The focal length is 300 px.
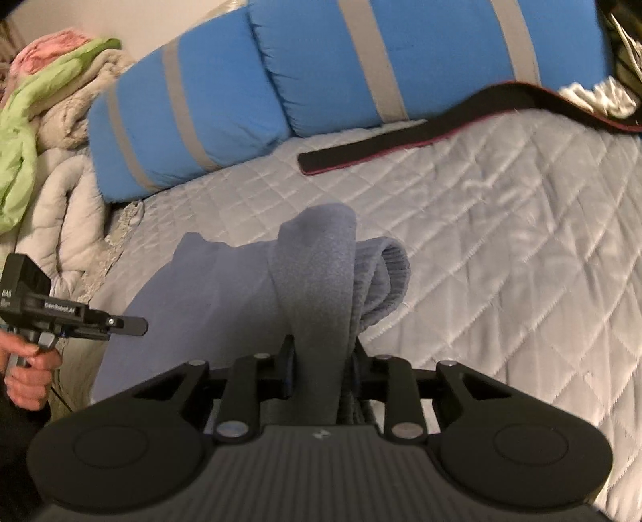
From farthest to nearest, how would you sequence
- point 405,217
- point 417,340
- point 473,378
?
point 405,217
point 417,340
point 473,378

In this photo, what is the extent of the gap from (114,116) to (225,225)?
1.636 feet

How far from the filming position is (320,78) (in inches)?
15.67

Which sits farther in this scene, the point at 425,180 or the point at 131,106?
the point at 131,106

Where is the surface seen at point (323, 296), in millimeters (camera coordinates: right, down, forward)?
(1, 10, 125)

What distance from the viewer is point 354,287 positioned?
5.06 inches

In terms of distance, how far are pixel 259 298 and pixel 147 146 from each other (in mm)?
597

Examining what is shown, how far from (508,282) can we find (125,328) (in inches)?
12.91

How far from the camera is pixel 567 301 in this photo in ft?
0.540

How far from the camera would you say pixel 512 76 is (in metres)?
0.283

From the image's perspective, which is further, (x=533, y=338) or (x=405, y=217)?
(x=405, y=217)

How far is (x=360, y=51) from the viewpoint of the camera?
34.7cm

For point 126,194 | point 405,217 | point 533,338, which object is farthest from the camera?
point 126,194

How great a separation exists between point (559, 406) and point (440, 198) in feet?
0.771

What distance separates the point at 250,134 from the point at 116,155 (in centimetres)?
40.0

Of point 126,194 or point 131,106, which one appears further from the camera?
point 126,194

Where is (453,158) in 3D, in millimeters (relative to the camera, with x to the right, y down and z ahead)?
(163, -140, 320)

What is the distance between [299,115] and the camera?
0.463 m

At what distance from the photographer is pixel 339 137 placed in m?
0.445

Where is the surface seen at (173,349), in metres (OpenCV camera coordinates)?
(-0.114, 0.060, 0.207)

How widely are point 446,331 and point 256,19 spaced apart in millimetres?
544

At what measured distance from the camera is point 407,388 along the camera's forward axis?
0.246ft

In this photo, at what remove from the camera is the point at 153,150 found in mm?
565
